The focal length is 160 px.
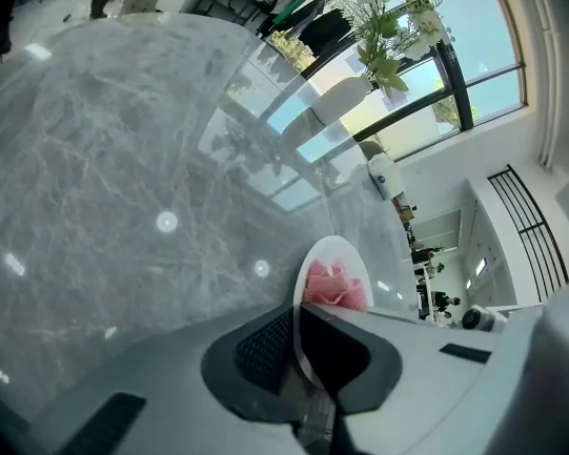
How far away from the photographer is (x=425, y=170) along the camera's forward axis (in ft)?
8.136

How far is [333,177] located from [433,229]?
5307 mm

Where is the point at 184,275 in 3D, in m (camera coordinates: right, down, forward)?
(-0.050, 0.024, 0.071)

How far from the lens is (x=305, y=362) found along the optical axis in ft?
0.311

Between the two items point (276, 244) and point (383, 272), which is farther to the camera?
point (383, 272)

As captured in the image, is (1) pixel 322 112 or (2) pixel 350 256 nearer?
(2) pixel 350 256

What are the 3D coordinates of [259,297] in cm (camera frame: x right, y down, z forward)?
(-1.6, 4.4, 9.5)

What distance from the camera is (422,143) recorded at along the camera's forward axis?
7.665 feet

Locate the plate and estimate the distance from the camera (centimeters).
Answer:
(330, 249), 15.1 centimeters

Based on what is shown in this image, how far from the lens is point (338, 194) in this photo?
0.755 feet

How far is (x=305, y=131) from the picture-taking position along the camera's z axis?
0.224 metres

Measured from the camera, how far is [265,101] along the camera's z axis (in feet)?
0.575

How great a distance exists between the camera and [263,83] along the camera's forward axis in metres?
0.188

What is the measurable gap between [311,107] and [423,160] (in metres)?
3.569

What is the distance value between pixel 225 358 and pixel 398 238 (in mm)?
623

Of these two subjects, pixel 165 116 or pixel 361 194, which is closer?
pixel 165 116

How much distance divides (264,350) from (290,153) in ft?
0.600

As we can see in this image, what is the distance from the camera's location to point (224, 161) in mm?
110
